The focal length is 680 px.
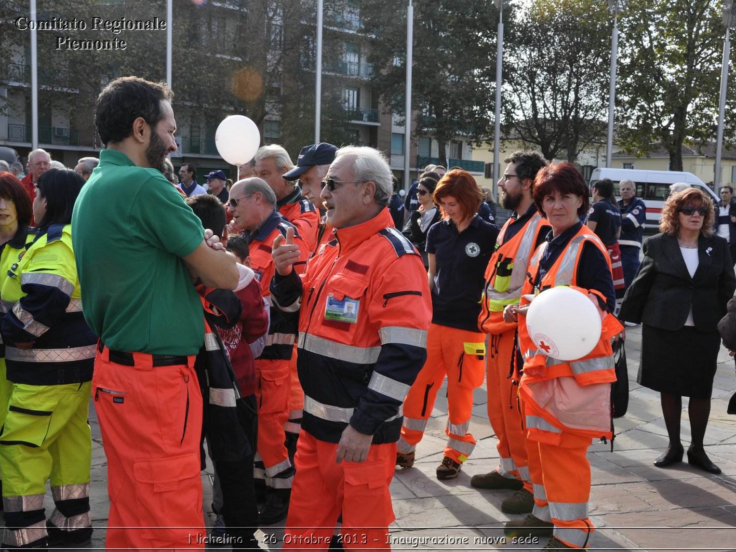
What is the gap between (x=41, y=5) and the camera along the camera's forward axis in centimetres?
1918

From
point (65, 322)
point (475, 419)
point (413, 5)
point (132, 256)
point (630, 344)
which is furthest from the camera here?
point (413, 5)

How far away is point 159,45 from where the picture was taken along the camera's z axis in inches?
763

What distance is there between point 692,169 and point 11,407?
58.6 metres

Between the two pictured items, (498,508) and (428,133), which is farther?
(428,133)

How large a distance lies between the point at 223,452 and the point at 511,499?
190 centimetres

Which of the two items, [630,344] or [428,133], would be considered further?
[428,133]

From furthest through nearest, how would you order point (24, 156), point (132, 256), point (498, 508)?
point (24, 156) → point (498, 508) → point (132, 256)

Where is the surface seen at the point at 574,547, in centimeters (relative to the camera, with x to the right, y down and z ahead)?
(103, 136, 340)

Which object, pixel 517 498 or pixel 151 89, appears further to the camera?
pixel 517 498

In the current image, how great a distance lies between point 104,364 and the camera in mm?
2566

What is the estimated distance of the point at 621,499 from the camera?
4416mm

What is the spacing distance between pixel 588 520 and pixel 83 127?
37285mm

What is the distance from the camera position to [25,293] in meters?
3.53

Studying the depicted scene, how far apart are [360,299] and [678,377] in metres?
3.30

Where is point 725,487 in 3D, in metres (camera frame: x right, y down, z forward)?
(2.46, 1.46, 4.67)

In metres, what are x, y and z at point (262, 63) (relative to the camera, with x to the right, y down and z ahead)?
(-3.73, -7.48, 23.81)

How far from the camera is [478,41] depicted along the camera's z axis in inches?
1192

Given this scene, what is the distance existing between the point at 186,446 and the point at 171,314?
0.50 m

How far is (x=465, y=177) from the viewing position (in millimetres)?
4836

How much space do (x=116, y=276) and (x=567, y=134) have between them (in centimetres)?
3171

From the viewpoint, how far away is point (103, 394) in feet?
8.32

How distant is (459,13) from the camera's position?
98.1 feet
